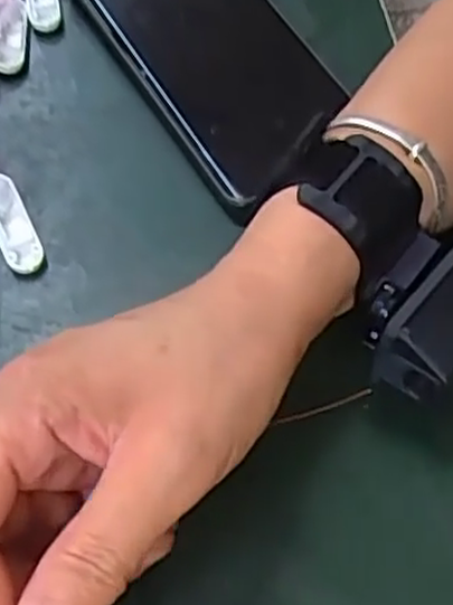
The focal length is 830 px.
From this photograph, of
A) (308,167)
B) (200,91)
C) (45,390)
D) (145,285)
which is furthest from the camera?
(200,91)

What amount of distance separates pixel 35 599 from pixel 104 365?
6.2 centimetres

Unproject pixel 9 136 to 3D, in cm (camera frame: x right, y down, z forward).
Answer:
(-9.1, -7.0, 36.1)

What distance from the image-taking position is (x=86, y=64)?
0.382 m

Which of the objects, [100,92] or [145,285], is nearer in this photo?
[145,285]

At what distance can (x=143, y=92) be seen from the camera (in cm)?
36.9

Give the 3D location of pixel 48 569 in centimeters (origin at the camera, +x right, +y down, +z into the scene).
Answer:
(-4.5, 6.8, 21.4)

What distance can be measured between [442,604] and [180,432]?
116mm

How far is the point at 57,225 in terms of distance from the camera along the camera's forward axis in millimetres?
341

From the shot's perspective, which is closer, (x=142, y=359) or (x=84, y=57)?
(x=142, y=359)

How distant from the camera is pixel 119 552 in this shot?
212mm

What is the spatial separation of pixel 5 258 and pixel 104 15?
0.132m

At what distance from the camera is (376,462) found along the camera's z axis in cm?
28.9

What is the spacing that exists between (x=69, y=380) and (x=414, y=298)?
0.117m

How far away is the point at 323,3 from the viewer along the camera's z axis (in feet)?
1.296

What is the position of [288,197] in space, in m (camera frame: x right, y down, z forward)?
(0.020, -0.034, 0.267)

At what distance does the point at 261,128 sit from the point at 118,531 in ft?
0.631

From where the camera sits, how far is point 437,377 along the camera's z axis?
26.3 centimetres

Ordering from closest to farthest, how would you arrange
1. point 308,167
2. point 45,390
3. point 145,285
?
point 45,390 → point 308,167 → point 145,285

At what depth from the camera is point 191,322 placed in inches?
9.10

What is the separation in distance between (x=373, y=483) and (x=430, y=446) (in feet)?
0.084

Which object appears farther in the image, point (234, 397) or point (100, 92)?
point (100, 92)

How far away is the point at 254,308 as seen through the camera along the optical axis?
24.2cm
